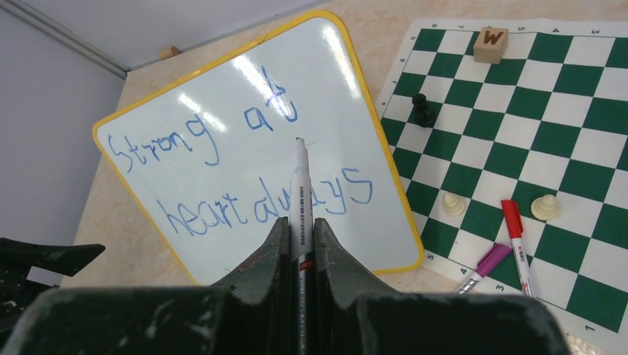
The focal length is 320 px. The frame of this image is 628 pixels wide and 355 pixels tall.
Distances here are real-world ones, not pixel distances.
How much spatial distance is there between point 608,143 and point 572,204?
0.239 ft

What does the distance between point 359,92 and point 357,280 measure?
9.18 inches

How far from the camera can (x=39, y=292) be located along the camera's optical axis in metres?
0.424

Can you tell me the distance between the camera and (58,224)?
77.7 centimetres

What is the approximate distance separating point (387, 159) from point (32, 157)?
0.847m

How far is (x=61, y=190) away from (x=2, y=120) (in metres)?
0.190

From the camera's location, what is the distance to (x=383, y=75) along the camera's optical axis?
0.476 meters

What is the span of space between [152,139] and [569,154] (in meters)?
0.462

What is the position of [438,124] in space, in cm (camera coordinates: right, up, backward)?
(16.0, 7.1, -41.3)

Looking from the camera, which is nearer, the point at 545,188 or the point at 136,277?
the point at 545,188

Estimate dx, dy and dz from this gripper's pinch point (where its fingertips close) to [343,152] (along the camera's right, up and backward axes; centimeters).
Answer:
(3.3, 4.7, -16.3)

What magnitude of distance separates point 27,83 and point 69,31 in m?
0.170

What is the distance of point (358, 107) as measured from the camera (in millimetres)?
289

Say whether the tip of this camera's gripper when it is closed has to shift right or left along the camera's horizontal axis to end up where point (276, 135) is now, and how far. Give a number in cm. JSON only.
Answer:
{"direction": "left", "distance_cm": 3.4}

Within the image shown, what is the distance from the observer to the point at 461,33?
0.436 meters

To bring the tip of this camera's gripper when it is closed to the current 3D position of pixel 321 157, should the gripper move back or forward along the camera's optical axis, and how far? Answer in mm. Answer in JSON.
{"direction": "forward", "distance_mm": 174}

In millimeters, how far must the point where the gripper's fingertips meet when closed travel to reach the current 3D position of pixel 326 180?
184

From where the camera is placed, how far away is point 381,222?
1.097 ft

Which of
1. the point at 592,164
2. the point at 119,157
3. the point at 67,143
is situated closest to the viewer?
the point at 592,164

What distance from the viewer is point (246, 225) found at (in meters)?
0.395

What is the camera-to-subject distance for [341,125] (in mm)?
302

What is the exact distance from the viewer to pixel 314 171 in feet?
1.090

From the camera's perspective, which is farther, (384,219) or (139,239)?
(139,239)

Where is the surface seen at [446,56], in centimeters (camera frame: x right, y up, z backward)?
(18.2, 16.9, -43.6)

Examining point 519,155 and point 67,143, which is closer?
point 519,155

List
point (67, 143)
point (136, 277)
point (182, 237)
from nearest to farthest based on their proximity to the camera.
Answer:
point (182, 237) → point (136, 277) → point (67, 143)

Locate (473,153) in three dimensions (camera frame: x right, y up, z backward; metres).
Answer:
(0.191, 0.031, -0.381)
